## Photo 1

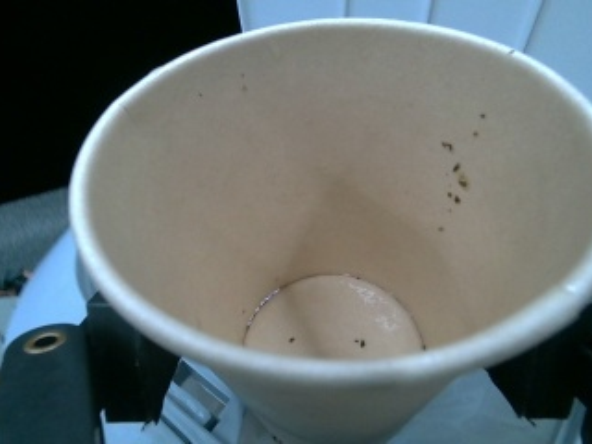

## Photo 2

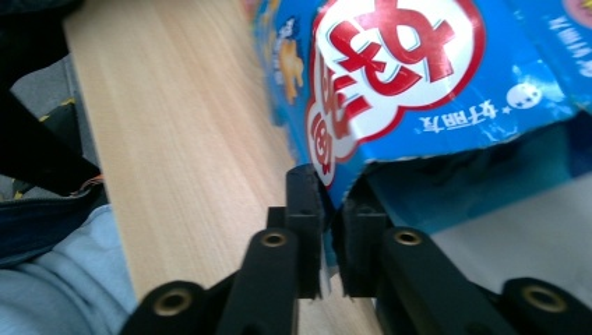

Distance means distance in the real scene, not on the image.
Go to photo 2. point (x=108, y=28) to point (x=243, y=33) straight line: 13.6 cm
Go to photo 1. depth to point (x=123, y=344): 6.8 cm
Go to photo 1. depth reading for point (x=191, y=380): 10.9 cm
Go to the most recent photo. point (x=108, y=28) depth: 25.4 cm
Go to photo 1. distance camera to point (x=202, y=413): 10.8 cm
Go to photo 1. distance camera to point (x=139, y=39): 116.4 cm
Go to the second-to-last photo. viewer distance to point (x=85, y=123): 125.3 cm
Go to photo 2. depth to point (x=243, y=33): 20.3 cm
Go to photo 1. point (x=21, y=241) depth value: 133.3 cm
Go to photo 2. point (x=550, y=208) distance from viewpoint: 11.7 cm
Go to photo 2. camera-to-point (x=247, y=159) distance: 16.7 cm
